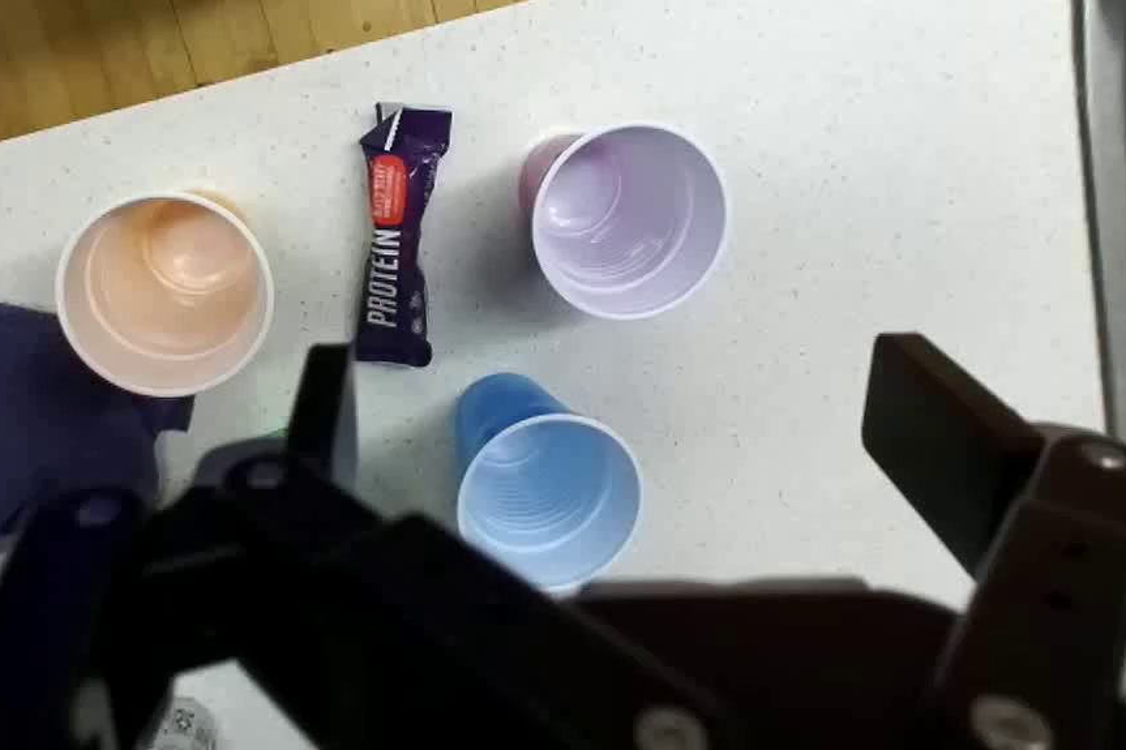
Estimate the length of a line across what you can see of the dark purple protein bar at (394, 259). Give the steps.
Actual span: about 14.0 cm
Endpoints: (386, 361), (407, 106)
Span in the image = sqrt((407 - 386)^2 + (361 - 106)^2) = 256 px
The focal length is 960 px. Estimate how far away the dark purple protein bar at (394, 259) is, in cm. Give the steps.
Distance from the camera = focal length * actual span / span in the image = 960 * 14.0 / 256 = 52.5 cm
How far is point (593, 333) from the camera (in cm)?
56.7
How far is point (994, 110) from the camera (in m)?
0.56
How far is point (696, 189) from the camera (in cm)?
45.4
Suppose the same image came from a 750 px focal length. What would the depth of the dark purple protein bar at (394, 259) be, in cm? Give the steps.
Distance from the camera = focal length * actual span / span in the image = 750 * 14.0 / 256 = 41.0 cm
